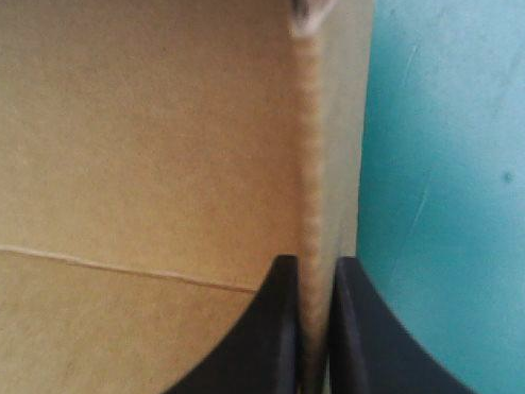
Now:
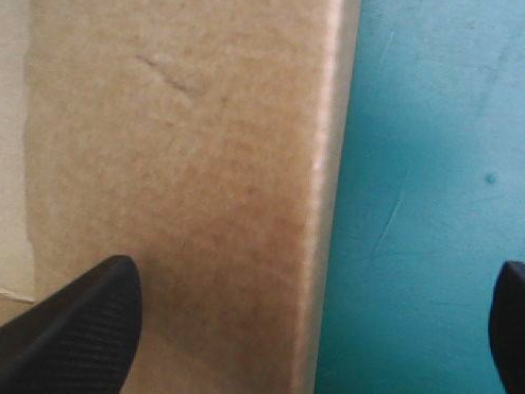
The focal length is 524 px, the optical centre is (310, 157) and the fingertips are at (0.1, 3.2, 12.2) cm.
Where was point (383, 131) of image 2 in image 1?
[408, 133]
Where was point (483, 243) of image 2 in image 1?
[505, 237]
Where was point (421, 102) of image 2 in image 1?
[441, 107]
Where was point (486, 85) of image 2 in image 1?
[500, 90]
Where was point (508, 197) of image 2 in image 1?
out of view
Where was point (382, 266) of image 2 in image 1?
[411, 255]
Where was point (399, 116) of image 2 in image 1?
[421, 119]
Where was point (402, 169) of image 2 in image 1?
[426, 168]
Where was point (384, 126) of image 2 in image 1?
[409, 129]
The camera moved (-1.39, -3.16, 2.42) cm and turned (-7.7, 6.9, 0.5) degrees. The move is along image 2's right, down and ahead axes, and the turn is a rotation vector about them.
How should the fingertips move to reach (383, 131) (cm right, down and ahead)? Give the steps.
In image 1: (408, 133)
Lens distortion: small
Without the rotation = (408, 133) rotated by (7.7, -6.9, -0.5) degrees = (344, 62)
Shift in y = 62 - 131 = -69 px
Pixels from centre = 62 - 157 = -95 px
Depth = (focal length * move down - pixels from centre * move ahead) / shift = (524 * (-3.16) - (-95) * 2.42) / (-69) = (-1655.84 - (-229.9)) / (-69) = -1425.94 / (-69) = 20.7 cm
Right of the camera = (x - centre x) * depth / focal length = (383 - 310) * 20.7 / 524 = 2.9 cm
Down from the camera = (y - centre y) * depth / focal length = (131 - 157) * 20.7 / 524 = -1.0 cm
From the fingertips = (right, down, depth) - fingertips = (2.9, -1.0, 20.7) - (0.1, 3.2, 12.2) = (2.8, -4.2, 8.5) cm
Would closing now pinch that exact spot? no
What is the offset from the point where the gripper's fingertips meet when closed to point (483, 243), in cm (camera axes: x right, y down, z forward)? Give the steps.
In image 1: (505, 237)
Lens distortion: small
Without the rotation = (505, 237) rotated by (7.7, -6.9, -0.5) degrees = (435, 163)
Shift in y = 163 - 243 = -80 px
Pixels from centre = 163 - 157 = 6 px
Depth = (focal length * move down - pixels from centre * move ahead) / shift = (524 * (-3.16) - 6 * 2.42) / (-80) = (-1655.84 - 14.52) / (-80) = -1670.36 / (-80) = 20.9 cm
Right of the camera = (x - centre x) * depth / focal length = (483 - 310) * 20.9 / 524 = 6.9 cm
Down from the camera = (y - centre y) * depth / focal length = (243 - 157) * 20.9 / 524 = 3.4 cm
From the fingertips = (right, down, depth) - fingertips = (6.9, 3.4, 20.9) - (0.1, 3.2, 12.2) = (6.8, 0.2, 8.7) cm
Would closing now pinch that exact spot? no
